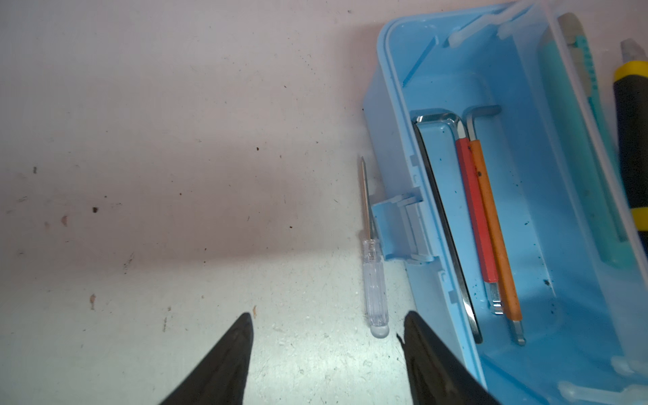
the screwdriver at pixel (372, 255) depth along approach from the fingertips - 9.0 centimetres
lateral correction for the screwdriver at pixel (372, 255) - Right
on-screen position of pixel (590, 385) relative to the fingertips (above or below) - Below
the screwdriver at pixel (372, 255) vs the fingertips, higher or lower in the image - Higher
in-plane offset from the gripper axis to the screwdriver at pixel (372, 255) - Right by 4.1 centimetres and down by 3.8 centimetres
